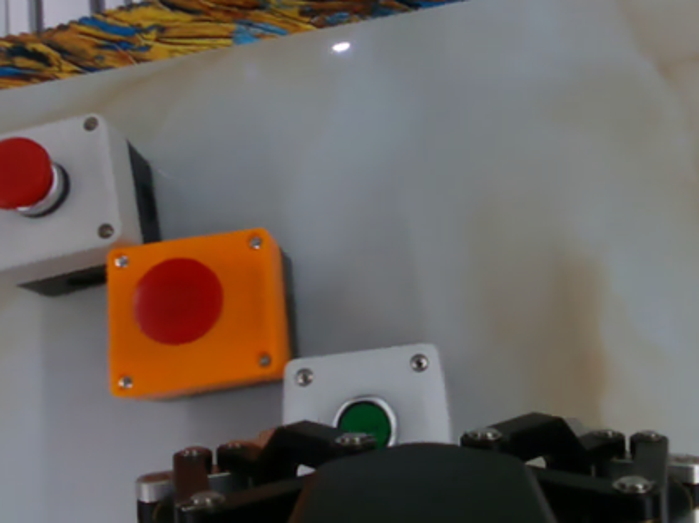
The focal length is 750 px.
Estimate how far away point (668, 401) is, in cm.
41.1
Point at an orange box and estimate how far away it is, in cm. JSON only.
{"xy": [198, 309], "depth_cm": 34.4}
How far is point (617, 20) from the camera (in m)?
0.470
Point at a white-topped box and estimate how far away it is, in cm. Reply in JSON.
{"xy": [42, 196], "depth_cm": 35.6}
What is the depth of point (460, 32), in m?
0.472
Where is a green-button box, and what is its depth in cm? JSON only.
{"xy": [365, 406], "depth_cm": 33.1}
